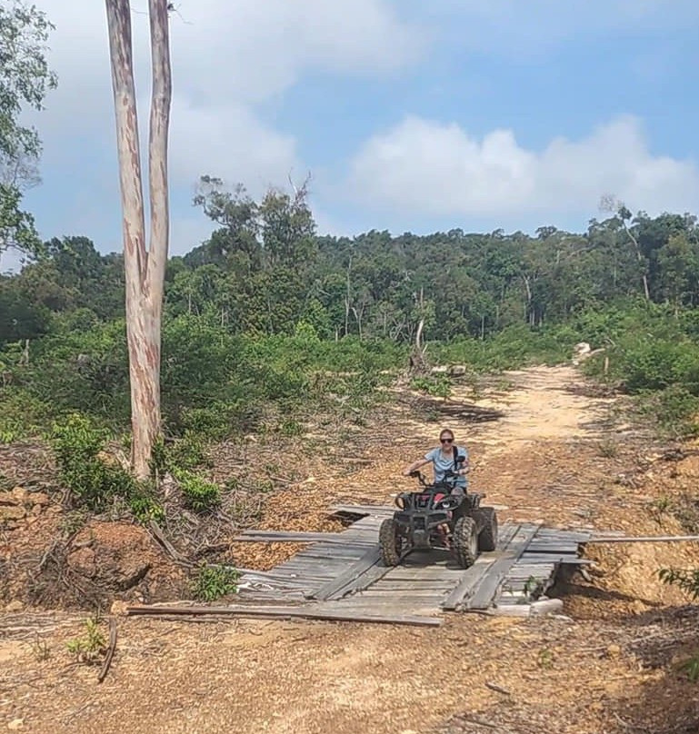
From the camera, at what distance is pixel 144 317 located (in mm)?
9070

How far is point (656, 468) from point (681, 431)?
2536 millimetres

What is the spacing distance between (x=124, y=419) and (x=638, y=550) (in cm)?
798

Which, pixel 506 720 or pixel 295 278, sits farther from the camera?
pixel 295 278

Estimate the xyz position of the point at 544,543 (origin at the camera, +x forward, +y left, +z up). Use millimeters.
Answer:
(7246, -1822, -1648)

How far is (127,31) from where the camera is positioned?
30.1 feet

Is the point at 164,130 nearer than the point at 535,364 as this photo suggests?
Yes

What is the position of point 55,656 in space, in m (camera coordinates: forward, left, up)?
(4.99, 1.89, -1.86)

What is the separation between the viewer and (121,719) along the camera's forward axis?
4.04 metres

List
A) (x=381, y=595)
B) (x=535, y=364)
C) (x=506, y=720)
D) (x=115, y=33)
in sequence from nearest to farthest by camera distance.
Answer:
(x=506, y=720) < (x=381, y=595) < (x=115, y=33) < (x=535, y=364)

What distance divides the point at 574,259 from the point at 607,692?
59361 millimetres

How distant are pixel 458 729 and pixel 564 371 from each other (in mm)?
27460

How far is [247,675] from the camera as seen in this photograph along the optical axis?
4.50 m

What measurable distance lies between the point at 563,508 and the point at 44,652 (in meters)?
5.90

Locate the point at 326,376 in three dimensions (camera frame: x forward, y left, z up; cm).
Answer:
(1944, 57, -24)

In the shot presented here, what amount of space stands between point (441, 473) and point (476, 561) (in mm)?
887

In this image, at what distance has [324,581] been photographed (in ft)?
21.0

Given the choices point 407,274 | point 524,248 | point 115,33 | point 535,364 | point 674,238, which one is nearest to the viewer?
point 115,33

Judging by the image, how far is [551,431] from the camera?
578 inches

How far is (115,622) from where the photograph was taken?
5.43 metres

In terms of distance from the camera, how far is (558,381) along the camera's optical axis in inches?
999

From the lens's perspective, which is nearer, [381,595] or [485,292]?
[381,595]

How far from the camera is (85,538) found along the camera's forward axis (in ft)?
23.8
